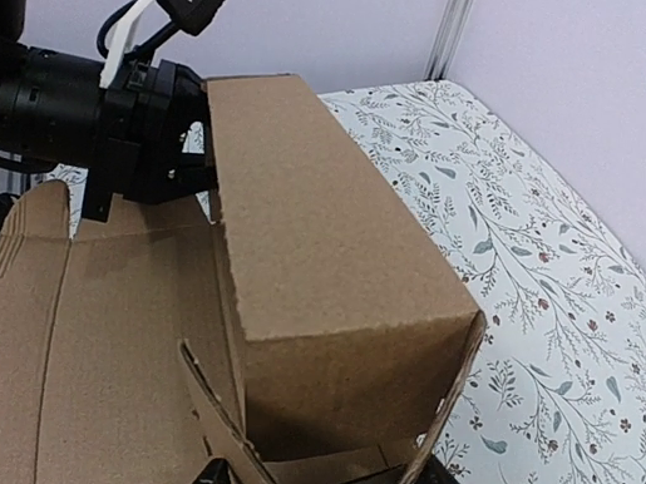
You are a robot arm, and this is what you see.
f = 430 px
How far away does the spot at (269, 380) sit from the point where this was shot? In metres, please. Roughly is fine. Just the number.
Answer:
0.08
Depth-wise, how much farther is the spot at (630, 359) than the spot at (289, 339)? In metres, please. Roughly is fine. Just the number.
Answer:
0.34
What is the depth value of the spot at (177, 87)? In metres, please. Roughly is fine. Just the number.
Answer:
0.18
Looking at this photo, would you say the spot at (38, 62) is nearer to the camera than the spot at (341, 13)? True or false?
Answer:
true
